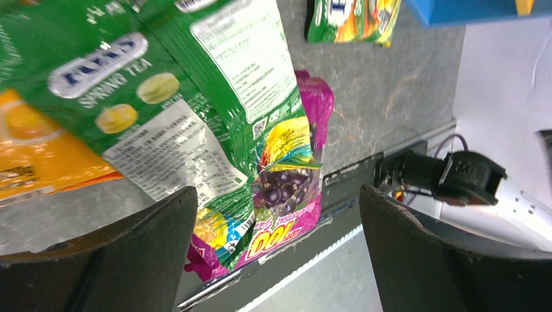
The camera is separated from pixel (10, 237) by 17 centimeters.
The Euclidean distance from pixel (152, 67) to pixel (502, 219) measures 54 centimeters.
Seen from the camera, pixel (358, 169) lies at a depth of 44 centimeters.
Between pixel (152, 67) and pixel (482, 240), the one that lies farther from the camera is pixel (152, 67).
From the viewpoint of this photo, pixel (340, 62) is 35 centimeters away.
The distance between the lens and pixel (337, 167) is 40 centimeters.
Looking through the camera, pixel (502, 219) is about 44 centimeters away.
